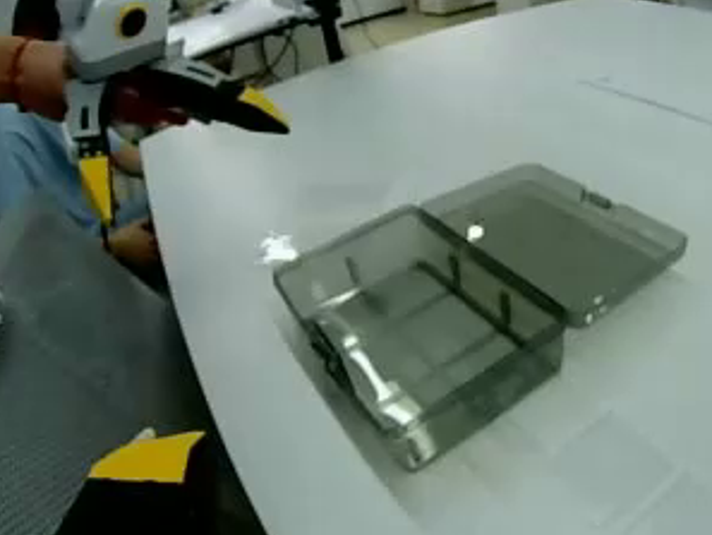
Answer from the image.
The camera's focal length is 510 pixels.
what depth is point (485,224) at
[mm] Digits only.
361

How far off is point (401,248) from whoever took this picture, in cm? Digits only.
37.8

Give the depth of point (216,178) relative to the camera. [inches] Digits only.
24.4

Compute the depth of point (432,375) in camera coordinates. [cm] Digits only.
30.0

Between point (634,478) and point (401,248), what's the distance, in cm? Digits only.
23.1

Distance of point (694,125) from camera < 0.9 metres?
yes

